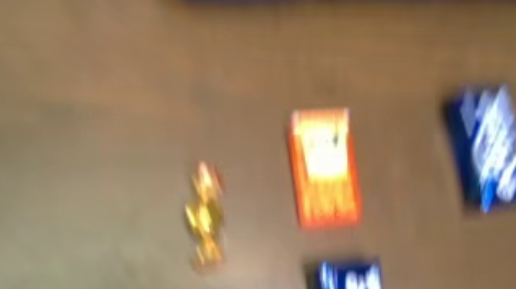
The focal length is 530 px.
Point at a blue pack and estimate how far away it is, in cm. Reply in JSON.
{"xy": [489, 148], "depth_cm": 34.1}
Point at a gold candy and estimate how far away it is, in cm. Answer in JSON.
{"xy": [205, 215], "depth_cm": 31.3}
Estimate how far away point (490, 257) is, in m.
0.343
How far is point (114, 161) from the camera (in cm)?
31.1
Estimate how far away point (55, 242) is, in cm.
29.3
